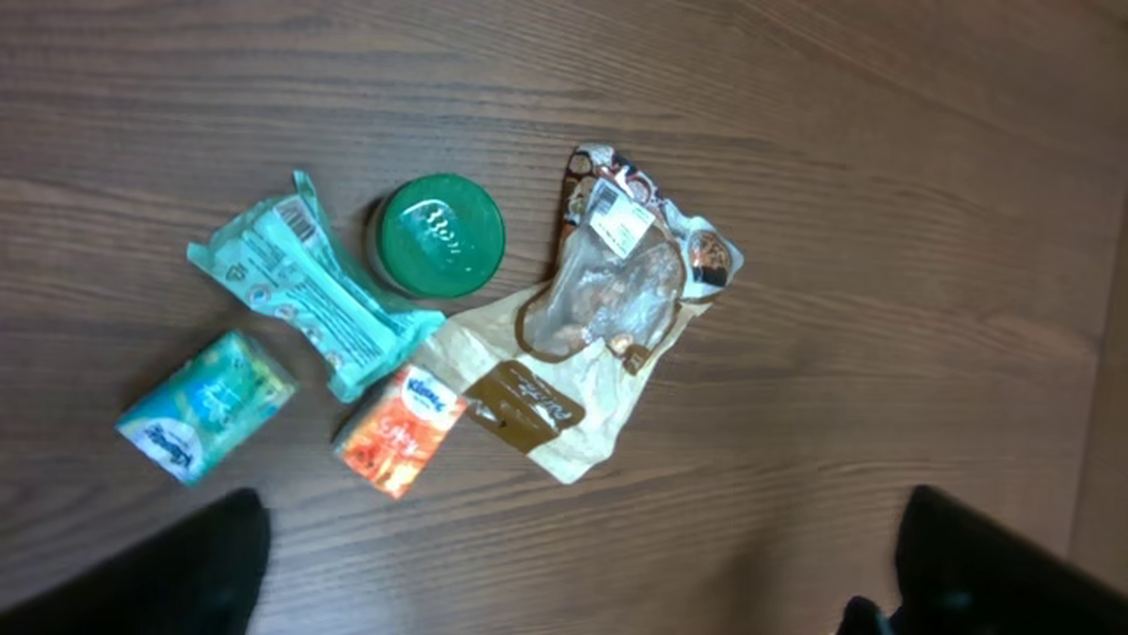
Could you tell me whether the jar would fit into a gap 0.037 m wide? No.
I'm wondering how far the jar at (437, 237) is from the bag at (600, 318). Roughly is fine. About 0.14 m, straight-line.
